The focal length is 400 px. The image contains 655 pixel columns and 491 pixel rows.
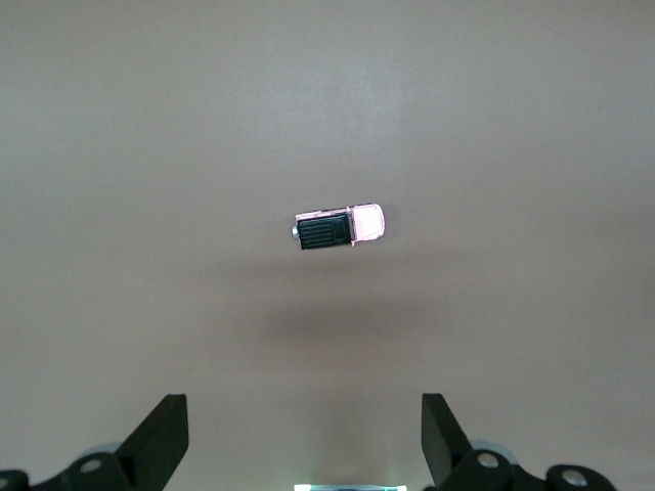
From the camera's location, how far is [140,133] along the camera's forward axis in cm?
57.4

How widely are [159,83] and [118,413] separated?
54.3 centimetres

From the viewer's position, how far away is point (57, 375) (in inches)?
26.03

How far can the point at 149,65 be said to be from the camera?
1.815ft

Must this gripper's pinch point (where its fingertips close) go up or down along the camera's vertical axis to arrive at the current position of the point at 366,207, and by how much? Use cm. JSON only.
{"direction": "up", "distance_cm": 12.3}

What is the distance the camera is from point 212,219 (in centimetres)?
59.7

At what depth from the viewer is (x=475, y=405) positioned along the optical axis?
2.125 ft

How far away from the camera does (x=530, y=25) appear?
0.527 m

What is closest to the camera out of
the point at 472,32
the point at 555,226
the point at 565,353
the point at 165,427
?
the point at 165,427

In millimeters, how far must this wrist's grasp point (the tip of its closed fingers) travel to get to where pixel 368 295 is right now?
456

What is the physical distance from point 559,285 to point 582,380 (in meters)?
0.168

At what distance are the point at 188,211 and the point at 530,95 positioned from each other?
0.518 meters

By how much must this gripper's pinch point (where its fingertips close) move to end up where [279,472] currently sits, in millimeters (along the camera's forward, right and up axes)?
(524, -78, -326)

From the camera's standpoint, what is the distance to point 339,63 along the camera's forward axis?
1.789 ft

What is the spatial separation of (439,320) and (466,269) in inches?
3.55

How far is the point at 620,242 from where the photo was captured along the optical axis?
58.5cm

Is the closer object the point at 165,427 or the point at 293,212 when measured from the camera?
the point at 165,427

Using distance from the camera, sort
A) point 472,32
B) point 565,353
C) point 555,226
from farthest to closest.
1. point 565,353
2. point 555,226
3. point 472,32

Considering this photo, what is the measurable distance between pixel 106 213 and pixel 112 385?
29.1cm

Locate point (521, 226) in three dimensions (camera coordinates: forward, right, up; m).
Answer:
(0.585, 0.282, 0.035)

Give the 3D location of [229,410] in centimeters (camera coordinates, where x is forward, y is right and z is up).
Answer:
(66.5, -17.0, -27.1)

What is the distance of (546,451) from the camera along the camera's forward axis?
2.172ft

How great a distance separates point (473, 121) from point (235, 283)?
42.4 centimetres

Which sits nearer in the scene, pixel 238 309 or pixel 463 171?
pixel 463 171

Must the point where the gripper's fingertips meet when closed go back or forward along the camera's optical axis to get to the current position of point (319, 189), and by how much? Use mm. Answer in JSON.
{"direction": "forward", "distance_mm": 419}

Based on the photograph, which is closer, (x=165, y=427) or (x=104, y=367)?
(x=165, y=427)

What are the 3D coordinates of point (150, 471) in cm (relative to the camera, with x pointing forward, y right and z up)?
(12.2, -5.6, -6.9)
